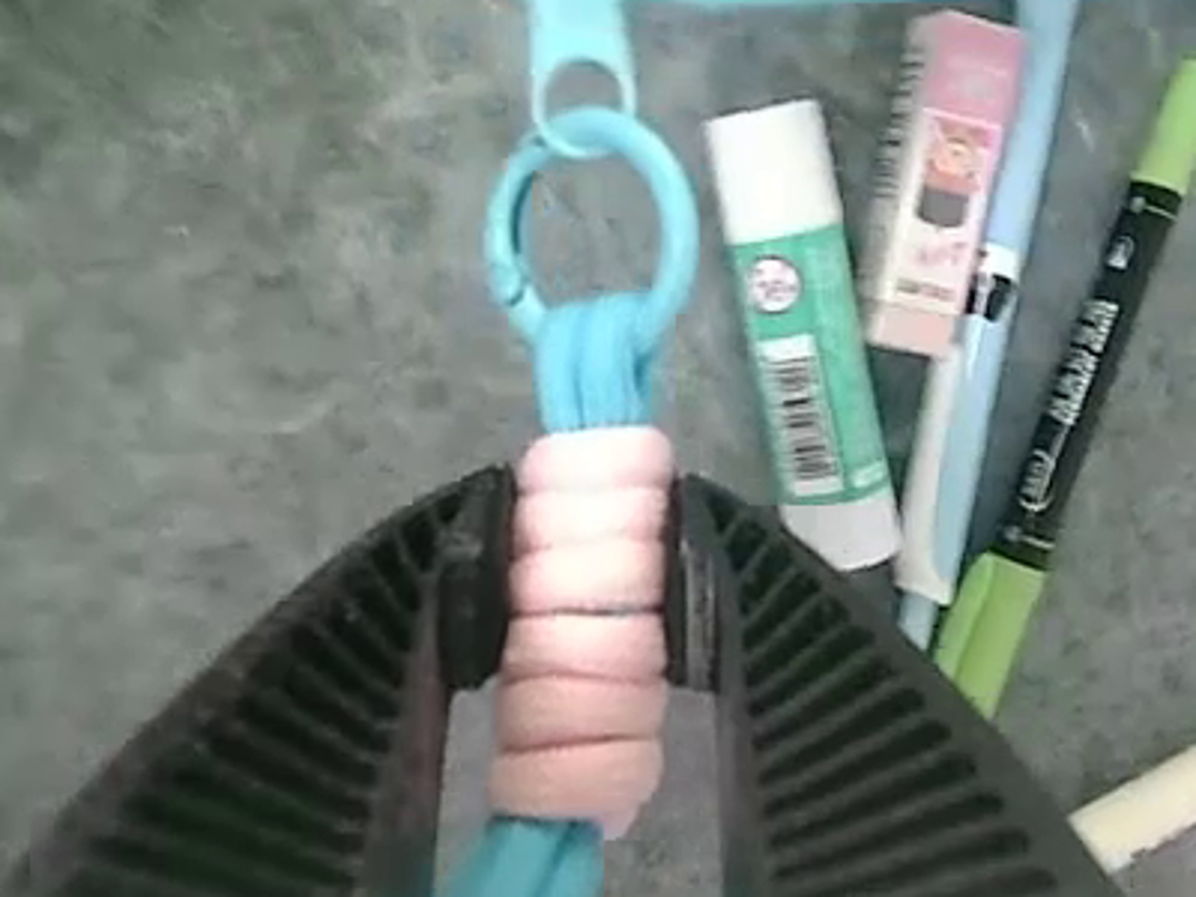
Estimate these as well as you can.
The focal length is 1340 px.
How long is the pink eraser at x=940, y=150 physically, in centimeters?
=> About 6.0 centimeters.
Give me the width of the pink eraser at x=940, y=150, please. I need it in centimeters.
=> 2.0 centimeters
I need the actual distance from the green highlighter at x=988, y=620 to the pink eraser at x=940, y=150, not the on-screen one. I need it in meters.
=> Around 0.087 meters.
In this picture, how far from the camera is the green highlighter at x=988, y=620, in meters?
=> It's 0.249 meters away.
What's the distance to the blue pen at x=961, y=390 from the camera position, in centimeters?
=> About 24.9 centimeters.
